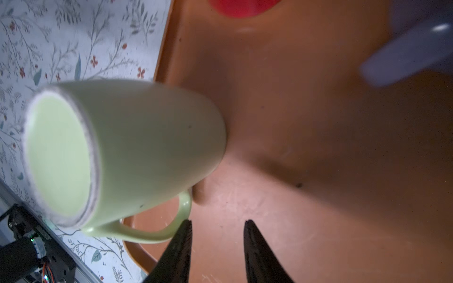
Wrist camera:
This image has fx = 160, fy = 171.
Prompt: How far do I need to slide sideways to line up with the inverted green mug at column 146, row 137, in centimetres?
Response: Should be 3.1 centimetres left.

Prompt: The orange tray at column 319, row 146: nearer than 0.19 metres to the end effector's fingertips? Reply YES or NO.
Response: YES.

